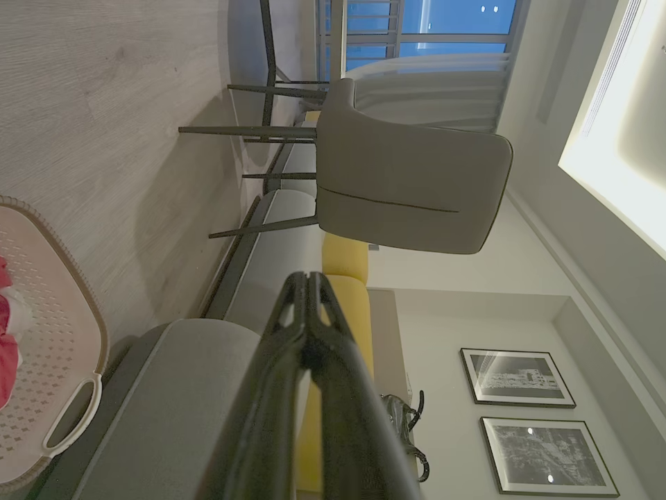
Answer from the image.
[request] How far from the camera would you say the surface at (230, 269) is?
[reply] 126.9 cm
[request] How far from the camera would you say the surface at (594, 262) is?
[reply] 266.8 cm
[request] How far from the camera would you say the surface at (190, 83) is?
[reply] 100.5 cm
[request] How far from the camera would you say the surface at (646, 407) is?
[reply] 188.4 cm
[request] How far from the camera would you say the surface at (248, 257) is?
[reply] 133.6 cm
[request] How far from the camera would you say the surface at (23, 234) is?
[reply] 37.2 cm
